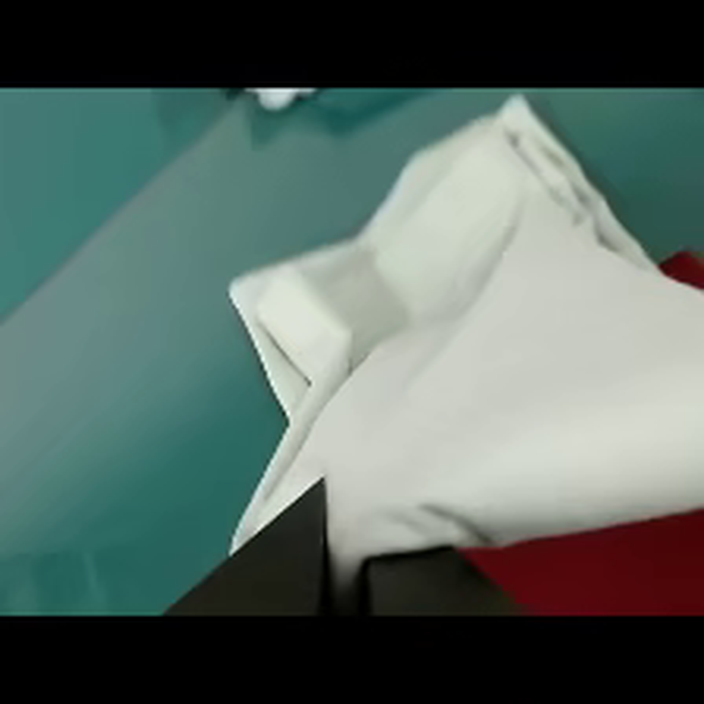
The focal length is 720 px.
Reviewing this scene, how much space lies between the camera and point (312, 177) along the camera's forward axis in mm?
475

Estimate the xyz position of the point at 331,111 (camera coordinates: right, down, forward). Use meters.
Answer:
(0.017, -0.185, 0.478)

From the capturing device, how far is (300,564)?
0.121 meters

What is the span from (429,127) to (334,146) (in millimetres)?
63

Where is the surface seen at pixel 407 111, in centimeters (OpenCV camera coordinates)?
(6.4, -17.7, 45.5)

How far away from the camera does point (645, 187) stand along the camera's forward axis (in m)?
0.386

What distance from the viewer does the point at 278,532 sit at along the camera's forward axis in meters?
0.134

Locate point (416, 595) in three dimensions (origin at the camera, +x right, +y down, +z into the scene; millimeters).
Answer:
(18, 33, 118)

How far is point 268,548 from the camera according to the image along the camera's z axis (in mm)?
126

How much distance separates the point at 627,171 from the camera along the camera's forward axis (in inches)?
15.44

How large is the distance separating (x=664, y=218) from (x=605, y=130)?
0.206ft

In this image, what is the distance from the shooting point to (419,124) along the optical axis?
1.473 feet

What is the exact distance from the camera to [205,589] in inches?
4.36

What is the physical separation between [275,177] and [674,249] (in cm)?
24.9

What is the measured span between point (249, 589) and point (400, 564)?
31 millimetres

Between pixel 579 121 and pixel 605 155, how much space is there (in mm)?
26

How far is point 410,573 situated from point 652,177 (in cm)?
34.2

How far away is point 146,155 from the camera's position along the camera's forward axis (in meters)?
0.506
